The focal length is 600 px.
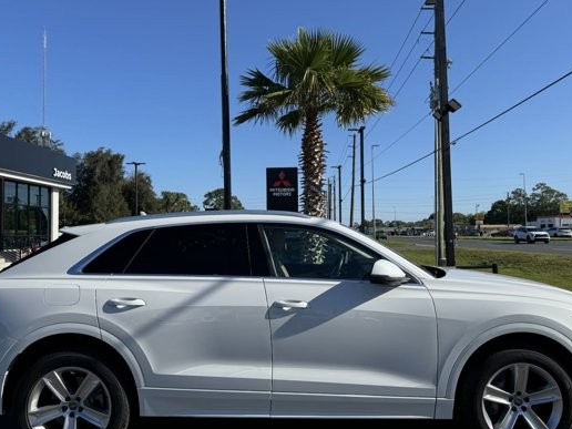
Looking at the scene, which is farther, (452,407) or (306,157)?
(306,157)

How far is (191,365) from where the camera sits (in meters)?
4.12

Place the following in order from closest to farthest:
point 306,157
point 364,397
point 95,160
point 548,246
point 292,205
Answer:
point 364,397
point 306,157
point 292,205
point 548,246
point 95,160

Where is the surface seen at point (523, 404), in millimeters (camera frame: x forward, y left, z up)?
(4214, -1672, -1333)

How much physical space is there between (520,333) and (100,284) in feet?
9.72

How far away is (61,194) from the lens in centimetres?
5507

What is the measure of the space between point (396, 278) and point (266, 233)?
39.7 inches

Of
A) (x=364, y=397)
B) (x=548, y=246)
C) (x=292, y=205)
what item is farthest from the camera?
(x=548, y=246)

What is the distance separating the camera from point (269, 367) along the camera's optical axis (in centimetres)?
411

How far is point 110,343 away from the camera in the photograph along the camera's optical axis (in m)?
4.12

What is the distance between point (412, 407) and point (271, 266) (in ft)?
4.52

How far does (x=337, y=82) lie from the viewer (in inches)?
554

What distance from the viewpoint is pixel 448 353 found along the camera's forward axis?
4125mm

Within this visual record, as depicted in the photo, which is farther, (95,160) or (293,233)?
(95,160)

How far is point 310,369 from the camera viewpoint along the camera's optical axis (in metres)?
4.11

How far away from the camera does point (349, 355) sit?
4.11m

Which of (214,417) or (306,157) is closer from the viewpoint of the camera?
(214,417)

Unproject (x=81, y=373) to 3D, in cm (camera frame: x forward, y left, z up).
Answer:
(419, 142, -110)

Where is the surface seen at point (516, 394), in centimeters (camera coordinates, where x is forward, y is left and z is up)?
(421, -162, -126)

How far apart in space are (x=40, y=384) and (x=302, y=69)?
10.8 metres

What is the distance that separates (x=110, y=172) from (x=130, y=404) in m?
63.2

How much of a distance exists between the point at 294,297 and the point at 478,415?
1.51m

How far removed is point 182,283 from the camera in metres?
4.25
